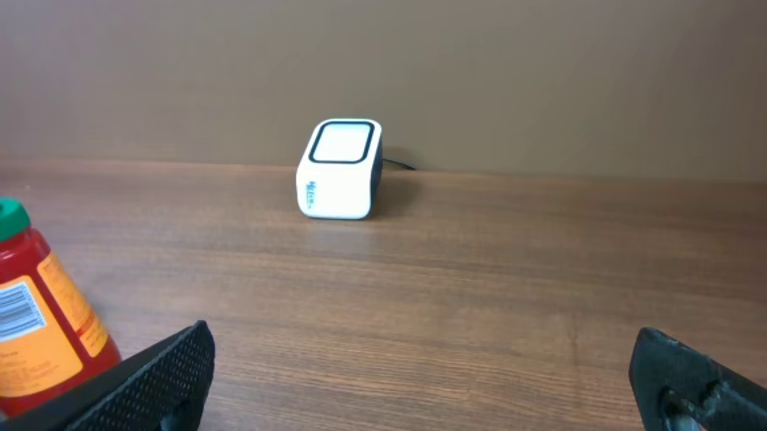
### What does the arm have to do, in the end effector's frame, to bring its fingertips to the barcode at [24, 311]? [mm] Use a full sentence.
Measured from the fingertips in the tool frame, the barcode at [24, 311] lies 219mm to the left, 87mm down and 113mm forward.

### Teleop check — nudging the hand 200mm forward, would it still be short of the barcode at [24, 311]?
no

